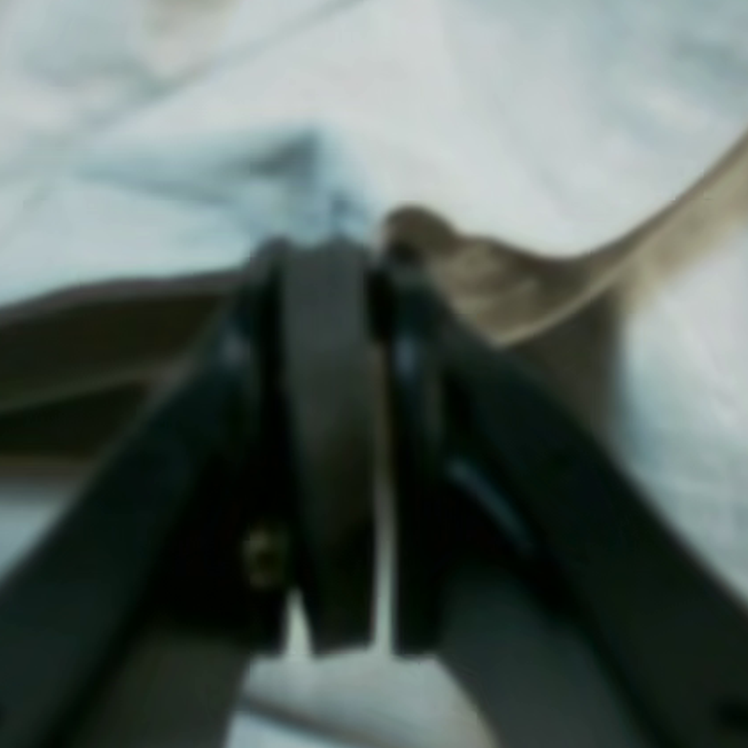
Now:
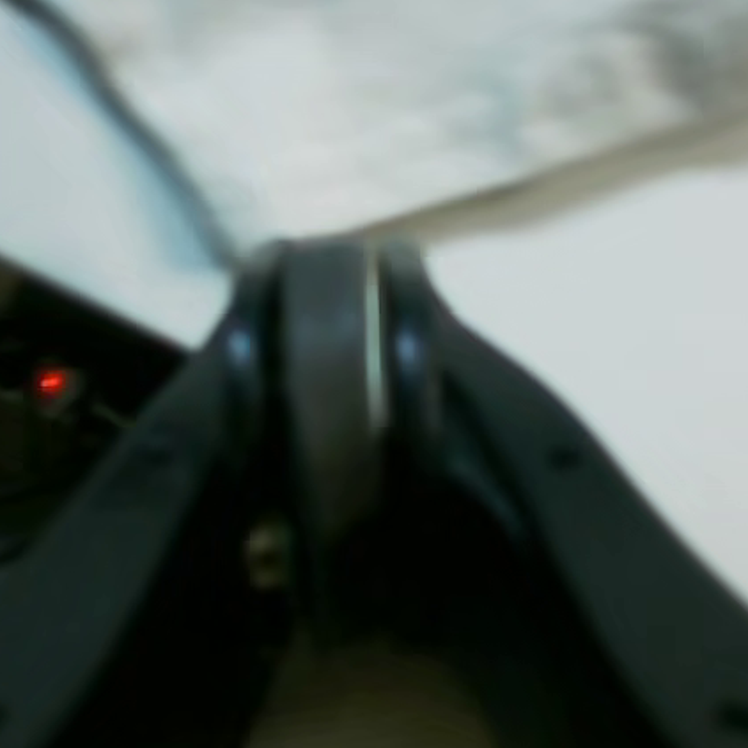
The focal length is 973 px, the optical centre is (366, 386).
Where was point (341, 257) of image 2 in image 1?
on the gripper
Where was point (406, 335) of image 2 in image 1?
on the gripper
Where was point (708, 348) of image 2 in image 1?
out of view
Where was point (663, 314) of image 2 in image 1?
out of view
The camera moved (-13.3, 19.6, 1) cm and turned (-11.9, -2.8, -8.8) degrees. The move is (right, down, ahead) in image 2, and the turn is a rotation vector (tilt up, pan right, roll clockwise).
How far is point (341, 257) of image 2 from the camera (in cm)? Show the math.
In image 1: it moves with the camera, so can't triangulate
Depth ~ 10.3 cm
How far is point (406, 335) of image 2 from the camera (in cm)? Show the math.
In image 1: it moves with the camera, so can't triangulate
Depth ~ 9.8 cm
